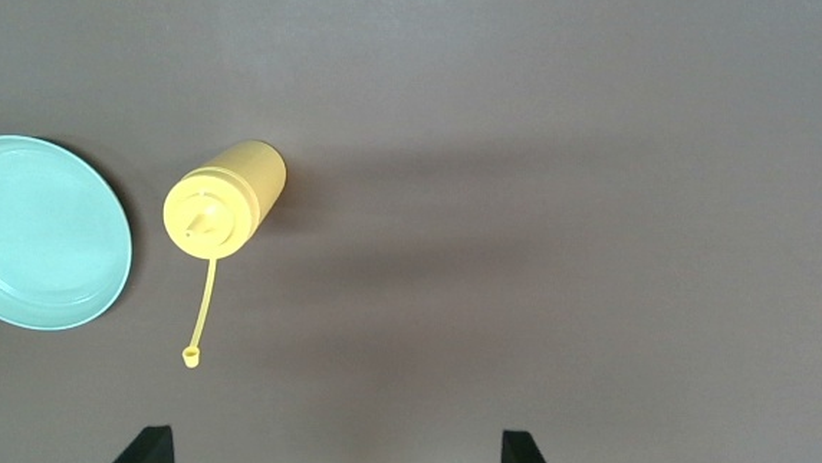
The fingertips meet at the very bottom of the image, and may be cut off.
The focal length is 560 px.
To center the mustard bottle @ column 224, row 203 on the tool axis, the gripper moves 93 mm to the left and 59 mm up.
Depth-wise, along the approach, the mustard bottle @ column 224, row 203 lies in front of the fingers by 227 mm.
